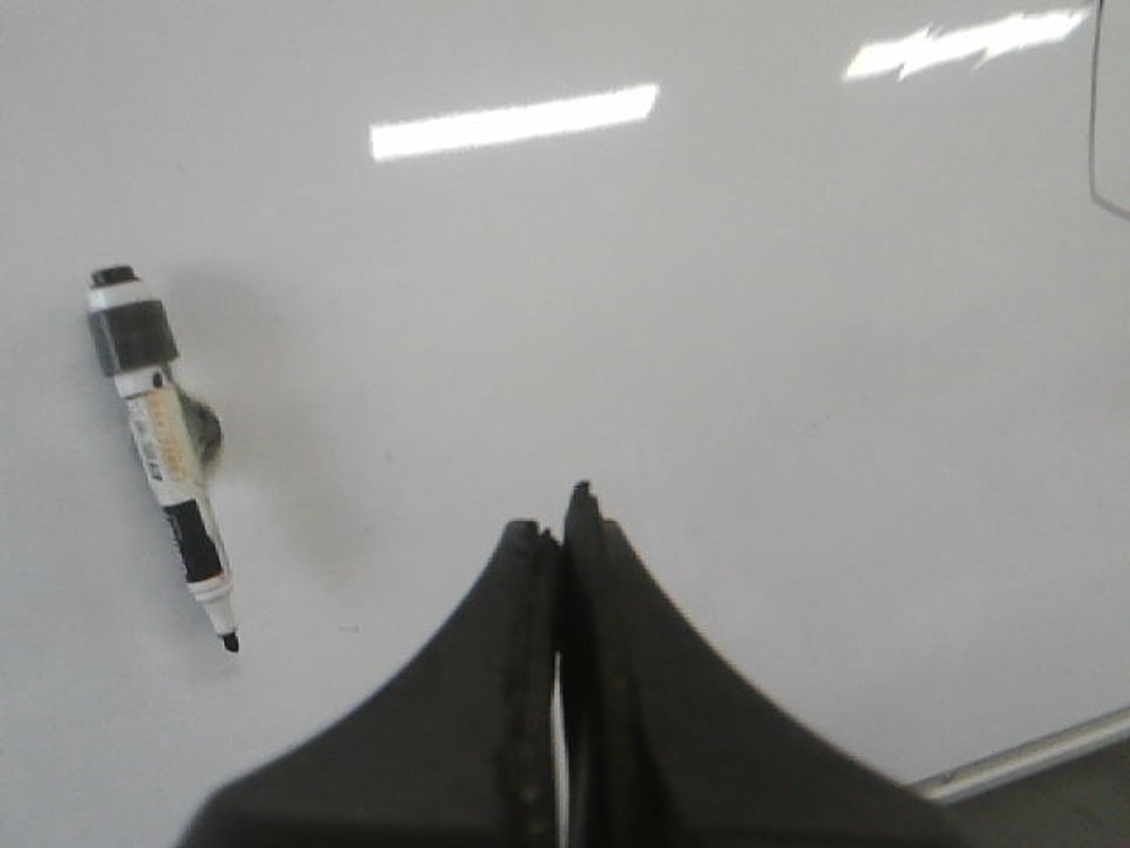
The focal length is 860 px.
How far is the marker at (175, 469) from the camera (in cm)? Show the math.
Actual span ≈ 14.0 cm
Edge pixels: (109, 269), (236, 651)
Span in pixels = sqrt((236 - 109)^2 + (651 - 269)^2) = 403 px
Distance = focal length * actual span / span in pixels = 860 * 14.0 / 403 = 29.9 cm
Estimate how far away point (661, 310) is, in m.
0.36
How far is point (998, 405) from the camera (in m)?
0.40
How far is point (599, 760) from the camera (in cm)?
7.9
